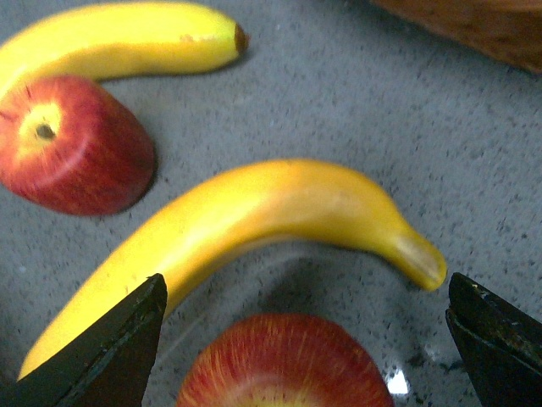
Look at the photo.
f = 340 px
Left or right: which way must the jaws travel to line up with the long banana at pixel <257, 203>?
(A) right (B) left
B
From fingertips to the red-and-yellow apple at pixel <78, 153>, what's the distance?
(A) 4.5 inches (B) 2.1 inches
A
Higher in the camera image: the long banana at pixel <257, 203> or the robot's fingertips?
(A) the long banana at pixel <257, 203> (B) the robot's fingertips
A
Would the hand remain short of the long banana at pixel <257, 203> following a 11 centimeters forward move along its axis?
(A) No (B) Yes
A
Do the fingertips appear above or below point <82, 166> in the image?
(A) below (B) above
A
